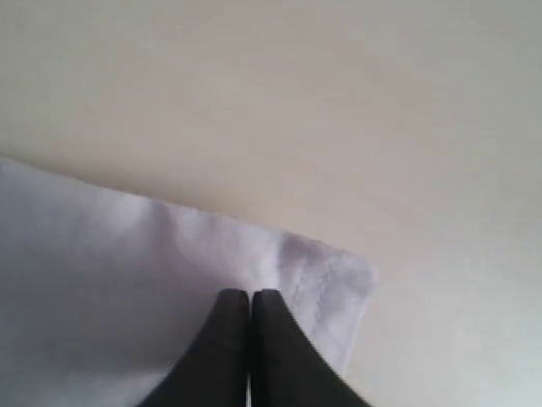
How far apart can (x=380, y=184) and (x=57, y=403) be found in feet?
0.39

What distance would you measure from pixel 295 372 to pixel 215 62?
0.10 meters

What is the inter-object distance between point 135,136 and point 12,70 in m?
0.04

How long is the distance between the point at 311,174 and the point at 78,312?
0.08m

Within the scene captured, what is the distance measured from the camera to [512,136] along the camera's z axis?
0.20 m

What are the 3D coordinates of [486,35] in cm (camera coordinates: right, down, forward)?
(7.9, -6.2, 19.1)

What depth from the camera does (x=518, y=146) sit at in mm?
198

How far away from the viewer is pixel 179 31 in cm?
14.9

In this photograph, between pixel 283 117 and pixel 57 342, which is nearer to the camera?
pixel 57 342

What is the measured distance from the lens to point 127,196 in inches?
5.57

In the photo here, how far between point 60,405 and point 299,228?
0.09 metres

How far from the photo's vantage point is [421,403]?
0.18 m

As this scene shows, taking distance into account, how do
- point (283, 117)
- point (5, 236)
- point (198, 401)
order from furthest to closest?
1. point (283, 117)
2. point (5, 236)
3. point (198, 401)

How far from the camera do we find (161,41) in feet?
0.48

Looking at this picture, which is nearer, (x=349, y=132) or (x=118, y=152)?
(x=118, y=152)

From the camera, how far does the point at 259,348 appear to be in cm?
9.3

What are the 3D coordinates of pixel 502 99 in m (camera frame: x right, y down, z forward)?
(0.086, -0.039, 0.194)

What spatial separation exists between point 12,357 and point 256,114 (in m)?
0.10

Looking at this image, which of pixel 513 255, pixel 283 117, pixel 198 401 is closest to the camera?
pixel 198 401

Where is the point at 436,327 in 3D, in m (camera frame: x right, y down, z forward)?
(0.057, 0.043, 0.183)

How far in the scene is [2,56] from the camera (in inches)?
5.22

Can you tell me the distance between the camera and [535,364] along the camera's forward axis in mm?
199
